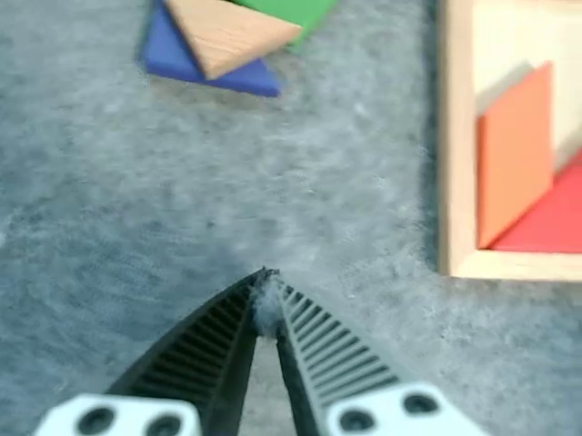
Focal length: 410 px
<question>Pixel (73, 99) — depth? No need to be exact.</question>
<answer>I'd say 0.14 m.</answer>
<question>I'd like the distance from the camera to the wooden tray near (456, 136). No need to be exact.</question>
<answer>About 0.15 m.</answer>
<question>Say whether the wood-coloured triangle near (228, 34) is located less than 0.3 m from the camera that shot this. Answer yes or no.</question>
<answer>yes</answer>
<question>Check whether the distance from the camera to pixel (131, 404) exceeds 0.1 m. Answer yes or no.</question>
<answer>no</answer>
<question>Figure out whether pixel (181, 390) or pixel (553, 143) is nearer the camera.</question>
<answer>Should be pixel (181, 390).</answer>
